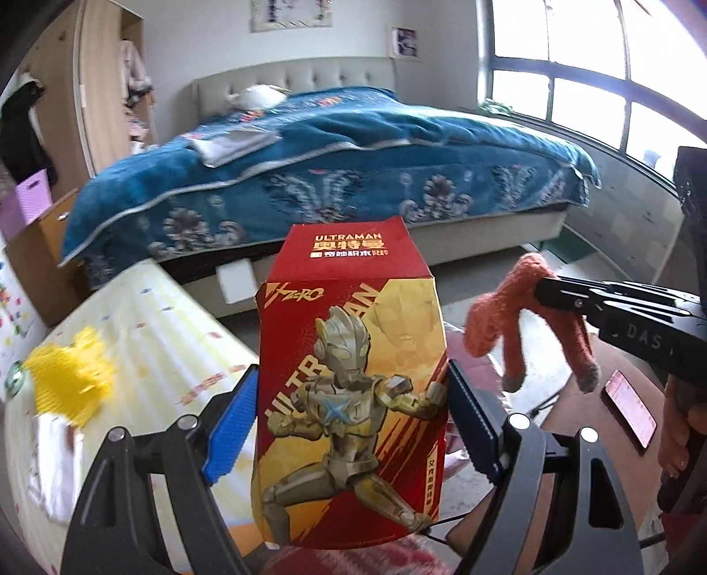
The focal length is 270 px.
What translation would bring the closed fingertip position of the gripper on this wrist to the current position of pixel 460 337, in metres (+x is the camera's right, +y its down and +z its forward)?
(0.185, 0.032, 0.308)

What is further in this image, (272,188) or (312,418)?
(272,188)

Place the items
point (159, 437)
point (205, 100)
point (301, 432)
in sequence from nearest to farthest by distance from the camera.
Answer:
1. point (159, 437)
2. point (301, 432)
3. point (205, 100)

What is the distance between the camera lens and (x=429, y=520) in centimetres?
8.2

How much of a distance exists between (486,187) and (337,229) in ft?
2.20

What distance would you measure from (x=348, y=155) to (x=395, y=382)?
1.671ft

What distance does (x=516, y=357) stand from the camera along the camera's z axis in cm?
14.5

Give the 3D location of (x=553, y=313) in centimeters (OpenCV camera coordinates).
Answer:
(12.9, 0.9, 14.0)

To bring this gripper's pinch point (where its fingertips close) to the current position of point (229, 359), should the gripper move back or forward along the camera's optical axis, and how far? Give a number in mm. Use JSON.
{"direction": "forward", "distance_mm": 118}

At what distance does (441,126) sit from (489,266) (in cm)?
68.8

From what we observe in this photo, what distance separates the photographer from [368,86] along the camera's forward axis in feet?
6.06

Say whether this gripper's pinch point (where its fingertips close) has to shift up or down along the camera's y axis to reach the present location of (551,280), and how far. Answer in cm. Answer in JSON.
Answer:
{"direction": "up", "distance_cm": 4.6}

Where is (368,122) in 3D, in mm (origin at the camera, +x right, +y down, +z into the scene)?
(32, -366, 482)

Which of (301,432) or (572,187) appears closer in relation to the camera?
(301,432)

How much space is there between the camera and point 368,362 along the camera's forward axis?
0.11 meters

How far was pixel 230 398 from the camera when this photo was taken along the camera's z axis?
85 millimetres

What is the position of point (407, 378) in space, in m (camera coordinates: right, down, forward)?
(0.022, 0.031, 0.103)

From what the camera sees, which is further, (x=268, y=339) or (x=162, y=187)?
(x=162, y=187)

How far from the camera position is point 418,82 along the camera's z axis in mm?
1969

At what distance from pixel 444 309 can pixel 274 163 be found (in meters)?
0.67

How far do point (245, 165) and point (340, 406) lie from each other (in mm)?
483

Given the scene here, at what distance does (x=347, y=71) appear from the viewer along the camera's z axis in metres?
1.76

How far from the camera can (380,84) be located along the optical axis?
6.227 feet

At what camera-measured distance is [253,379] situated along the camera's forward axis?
0.10m

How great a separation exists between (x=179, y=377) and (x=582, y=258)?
170.6cm

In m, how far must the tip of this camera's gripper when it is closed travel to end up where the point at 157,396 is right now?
0.20

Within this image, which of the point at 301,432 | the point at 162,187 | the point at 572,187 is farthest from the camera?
the point at 572,187
